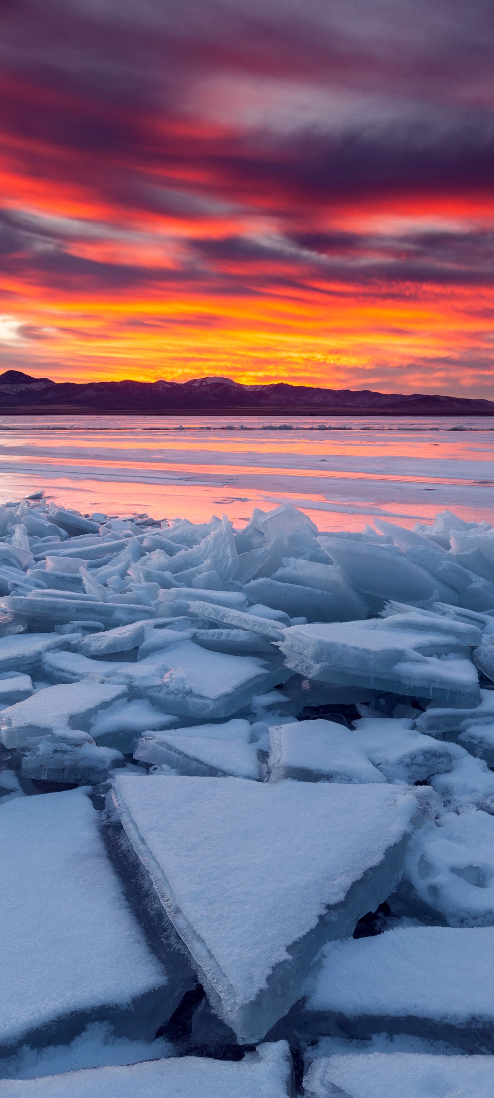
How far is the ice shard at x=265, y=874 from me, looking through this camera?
187.9 centimetres
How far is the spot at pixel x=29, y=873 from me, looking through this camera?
205.8 centimetres
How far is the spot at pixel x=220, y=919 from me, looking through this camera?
172.9 centimetres
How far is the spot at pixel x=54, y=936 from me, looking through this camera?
182.4 centimetres
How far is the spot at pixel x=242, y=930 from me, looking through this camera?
169.5 centimetres
